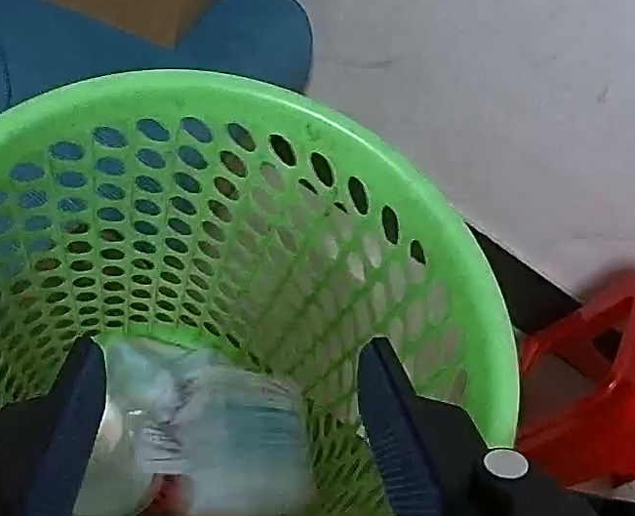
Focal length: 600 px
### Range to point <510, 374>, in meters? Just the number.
0.256

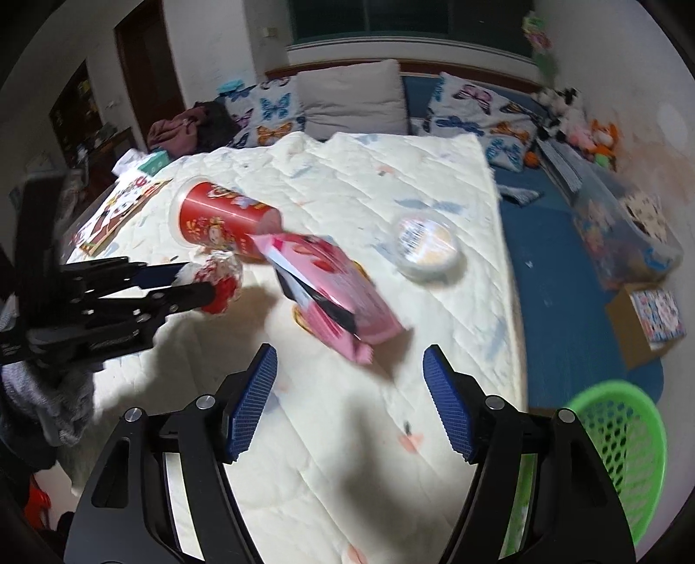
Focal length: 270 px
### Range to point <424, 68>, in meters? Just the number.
1.271

